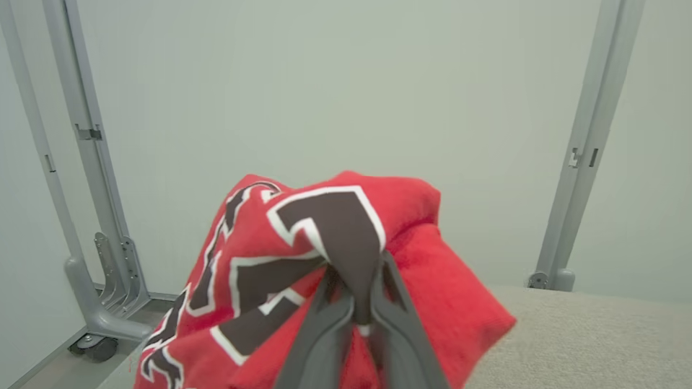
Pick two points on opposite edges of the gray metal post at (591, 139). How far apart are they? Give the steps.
True span: about 6.8 cm
Edges: (570, 135), (605, 143)
Span in the image = sqrt((605 - 570)^2 + (143 - 135)^2) = 36 px
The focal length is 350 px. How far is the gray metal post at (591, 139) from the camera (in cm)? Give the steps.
Distance = focal length * true span / span in the image = 350 * 6.8 / 36 = 66.1 cm
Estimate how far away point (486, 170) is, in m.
0.679
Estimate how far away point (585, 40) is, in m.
0.571
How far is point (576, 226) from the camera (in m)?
0.705
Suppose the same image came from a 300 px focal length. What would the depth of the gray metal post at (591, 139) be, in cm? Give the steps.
Distance = focal length * true span / span in the image = 300 * 6.8 / 36 = 56.7 cm
